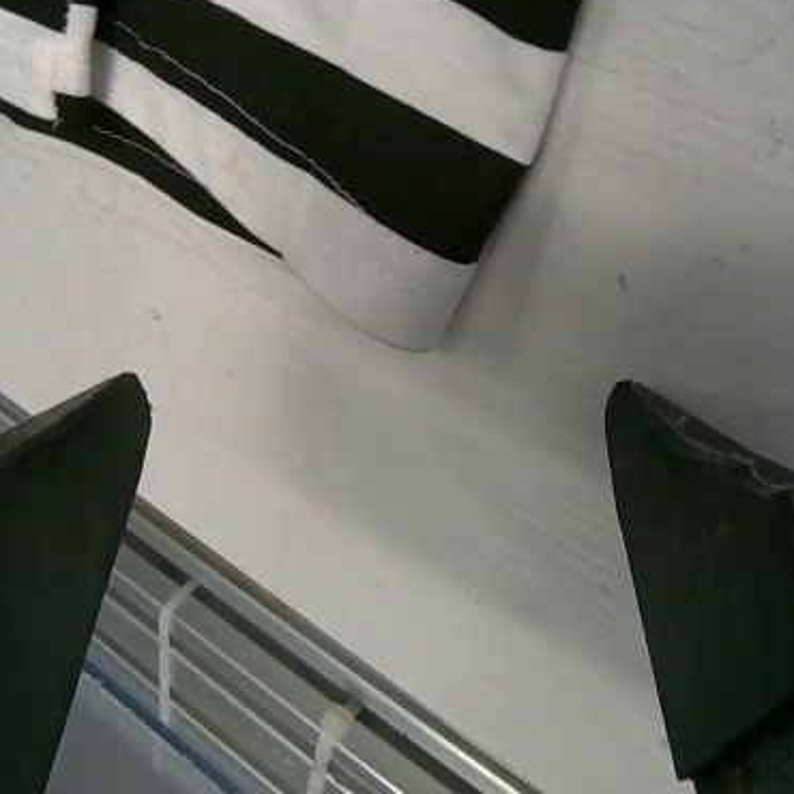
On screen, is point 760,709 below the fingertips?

yes

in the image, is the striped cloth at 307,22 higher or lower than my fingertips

higher

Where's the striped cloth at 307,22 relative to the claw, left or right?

left

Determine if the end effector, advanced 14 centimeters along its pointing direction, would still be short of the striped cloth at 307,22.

no

